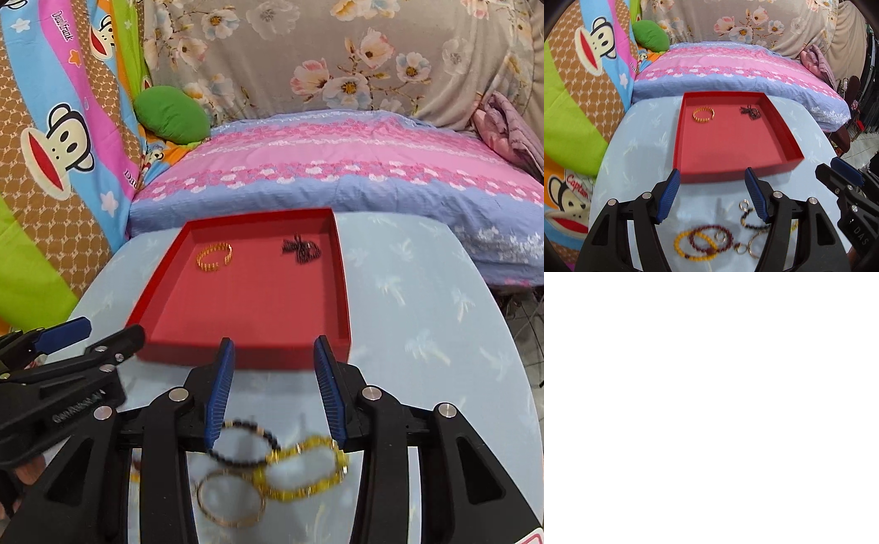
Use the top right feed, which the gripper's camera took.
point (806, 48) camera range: 76.4 cm
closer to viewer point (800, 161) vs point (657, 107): point (800, 161)
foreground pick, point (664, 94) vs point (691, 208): point (691, 208)
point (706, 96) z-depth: 35.5 cm
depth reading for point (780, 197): 6.8 cm
